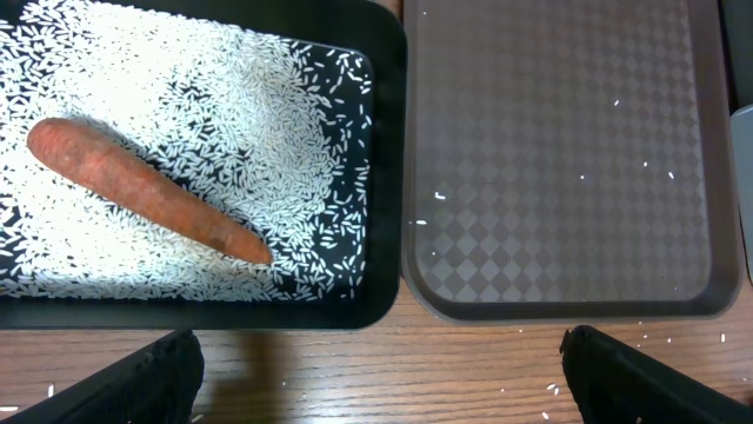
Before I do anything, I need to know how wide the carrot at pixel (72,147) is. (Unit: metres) I'd put it at 0.023 m.
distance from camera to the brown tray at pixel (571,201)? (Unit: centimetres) Estimated at 29.1 cm.
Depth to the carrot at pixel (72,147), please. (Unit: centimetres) 18.1 cm, roughly.
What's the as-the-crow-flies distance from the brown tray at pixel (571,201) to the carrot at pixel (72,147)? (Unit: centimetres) About 31.4 cm apart.
